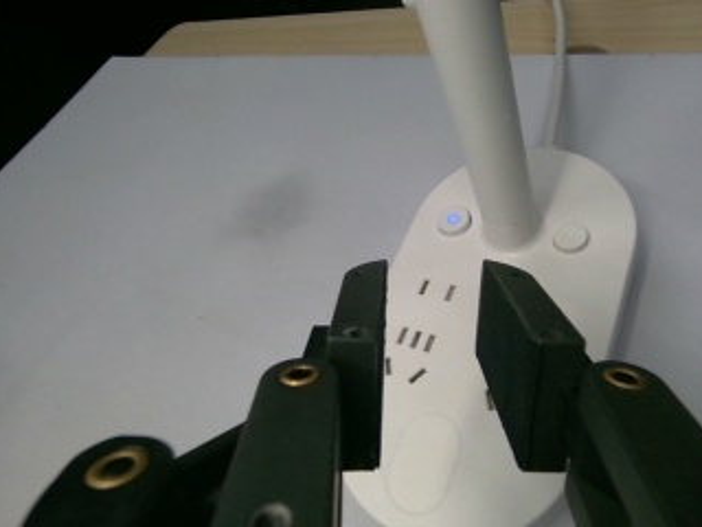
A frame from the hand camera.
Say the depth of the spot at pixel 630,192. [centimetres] 22.5
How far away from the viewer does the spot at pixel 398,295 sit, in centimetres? 20.9
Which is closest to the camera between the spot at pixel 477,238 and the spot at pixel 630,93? spot at pixel 477,238
